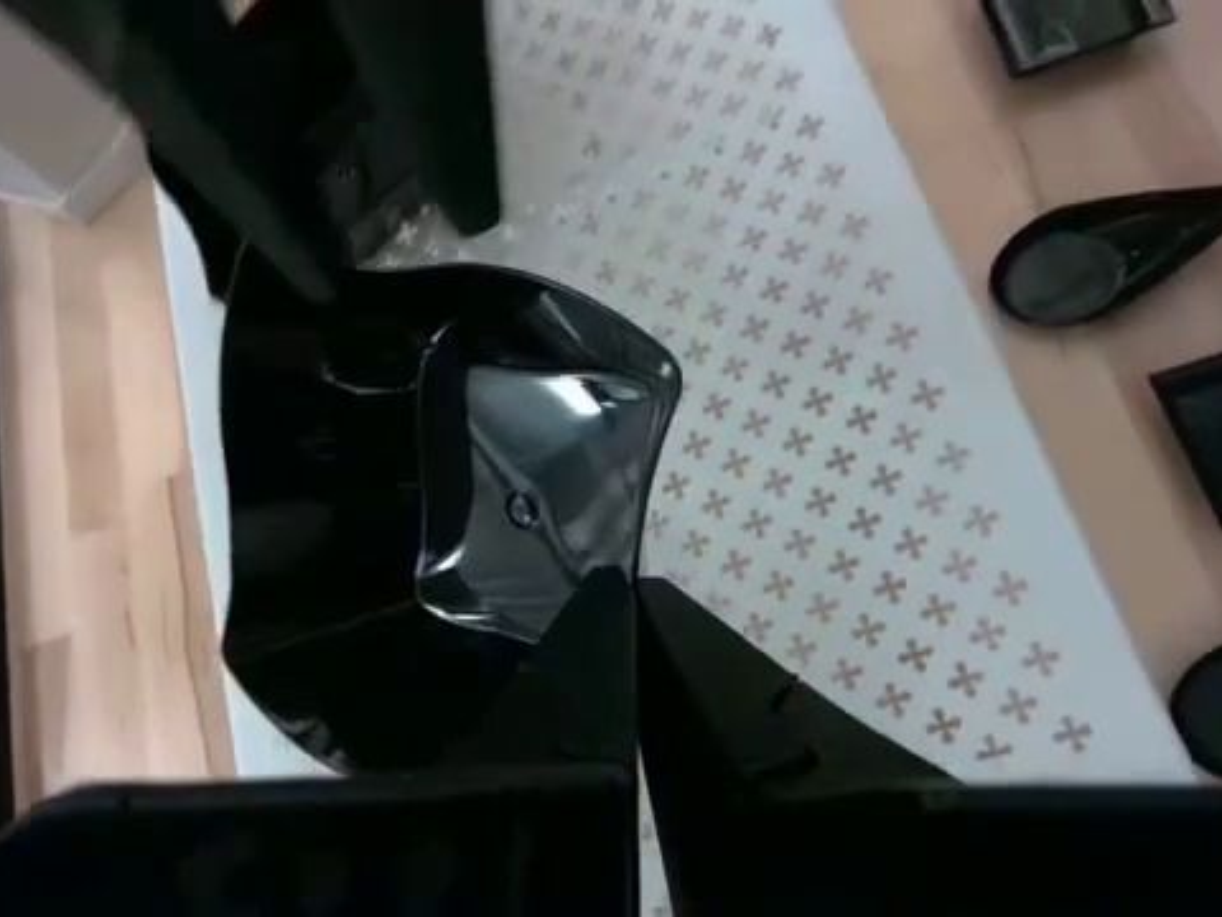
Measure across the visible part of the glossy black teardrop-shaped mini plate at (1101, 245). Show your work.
Real span ~ 3.6 cm
Edges: (1131, 198), (1149, 287)
Span in the image = sqrt((1149 - 1131)**2 + (287 - 198)**2) = 91 px
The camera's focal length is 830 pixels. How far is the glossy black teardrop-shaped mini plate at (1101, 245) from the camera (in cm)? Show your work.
Distance = focal length * real span / span in the image = 830 * 3.6 / 91 = 32.8 cm
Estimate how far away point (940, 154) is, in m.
0.358
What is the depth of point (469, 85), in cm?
10.8
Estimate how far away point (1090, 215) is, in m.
0.322
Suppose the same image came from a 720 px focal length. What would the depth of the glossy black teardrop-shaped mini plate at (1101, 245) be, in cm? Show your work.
Distance = focal length * real span / span in the image = 720 * 3.6 / 91 = 28.5 cm
